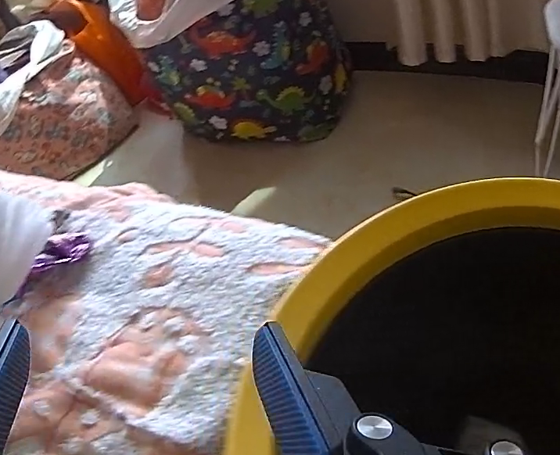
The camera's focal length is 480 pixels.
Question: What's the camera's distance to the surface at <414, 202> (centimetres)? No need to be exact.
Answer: It's about 26 cm away.

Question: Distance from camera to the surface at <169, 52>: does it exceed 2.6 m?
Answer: No.

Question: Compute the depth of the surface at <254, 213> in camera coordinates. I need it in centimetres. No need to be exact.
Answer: 110 cm or so.

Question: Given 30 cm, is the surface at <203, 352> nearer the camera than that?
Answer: Yes.

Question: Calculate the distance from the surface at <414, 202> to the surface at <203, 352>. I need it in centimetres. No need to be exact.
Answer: The distance is about 14 cm.

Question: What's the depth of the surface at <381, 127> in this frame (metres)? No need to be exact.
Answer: Close to 1.21 m.

